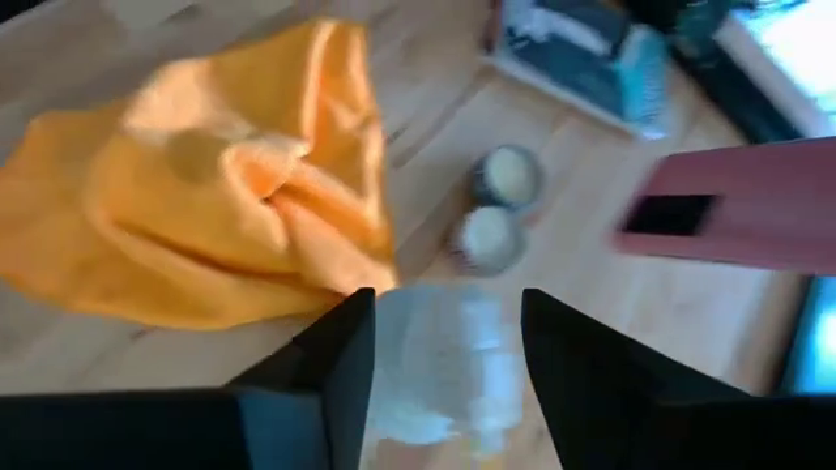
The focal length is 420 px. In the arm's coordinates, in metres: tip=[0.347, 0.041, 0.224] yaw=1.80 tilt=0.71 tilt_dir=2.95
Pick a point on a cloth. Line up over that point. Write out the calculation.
Cloth: at (196, 219)
Where the gripper would land: (330, 338)
Offset right in the image ≈ -0.094 m
Offset up in the image ≈ 0.065 m
Image right, in the arm's axes = (cos(yaw), sin(yaw)) = (cos(1.80), sin(1.80)) = (-0.227, 0.974)
Image up, in the arm's axes = (-sin(yaw), cos(yaw)) = (-0.974, -0.227)
Move = offset right × image right + offset up × image up = -0.094 × (-0.227, 0.974) + 0.065 × (-0.974, -0.227) = (-0.042, -0.106) m
Target = tip + move = (0.347, 0.041) + (-0.042, -0.106) = (0.305, -0.065) m
Length of the move = √((-0.042)² + (-0.106)²) = 0.114 m
Already lined up (within 0.02 m)? 0.114 ≥ 0.02, so no
